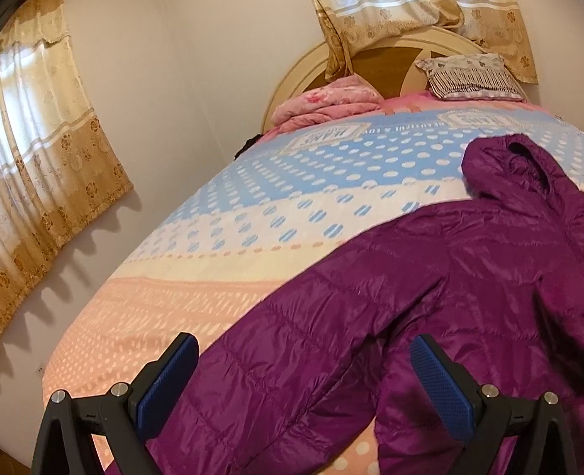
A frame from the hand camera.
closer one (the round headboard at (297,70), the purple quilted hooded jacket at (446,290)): the purple quilted hooded jacket
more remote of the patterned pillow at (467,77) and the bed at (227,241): the patterned pillow
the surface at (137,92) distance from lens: 140 cm
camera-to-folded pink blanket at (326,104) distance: 120 cm
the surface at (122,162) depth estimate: 136 cm
